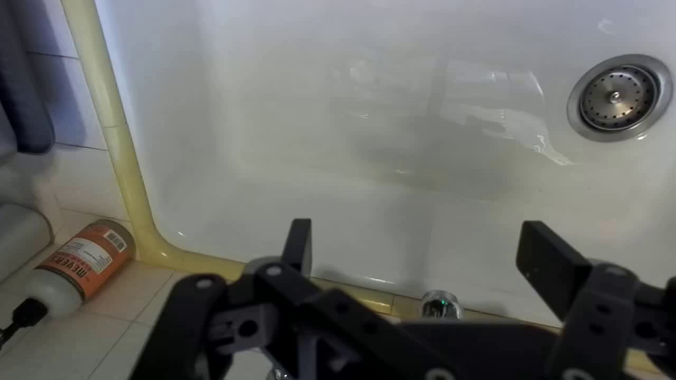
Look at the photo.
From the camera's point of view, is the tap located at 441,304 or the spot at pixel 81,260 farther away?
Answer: the spot at pixel 81,260
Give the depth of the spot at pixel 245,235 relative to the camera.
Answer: approx. 57.7 centimeters
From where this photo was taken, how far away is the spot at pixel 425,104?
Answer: approx. 53.5 centimeters
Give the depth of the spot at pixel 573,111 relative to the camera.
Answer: approx. 50.0 centimeters
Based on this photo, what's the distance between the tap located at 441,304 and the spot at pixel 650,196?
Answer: approx. 46.9 centimeters
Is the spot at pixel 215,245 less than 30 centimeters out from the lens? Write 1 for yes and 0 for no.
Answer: 0
